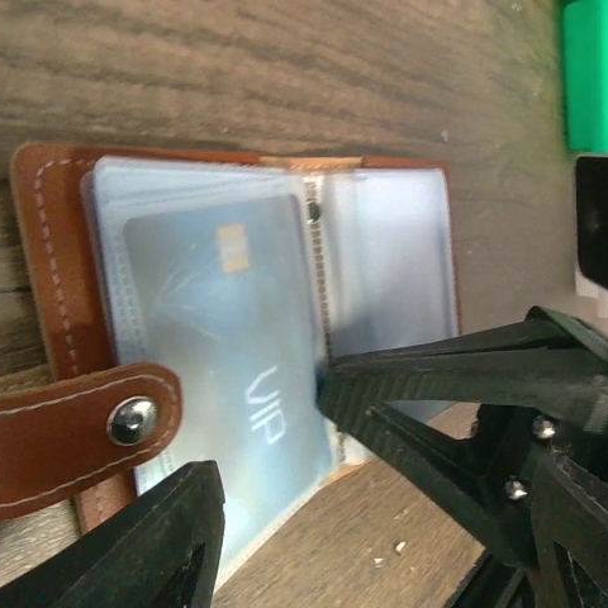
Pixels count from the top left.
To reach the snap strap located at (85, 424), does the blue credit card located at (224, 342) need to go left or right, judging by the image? left
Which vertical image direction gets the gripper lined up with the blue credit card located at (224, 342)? up
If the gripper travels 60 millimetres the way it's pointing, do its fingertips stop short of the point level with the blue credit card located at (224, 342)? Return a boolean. False
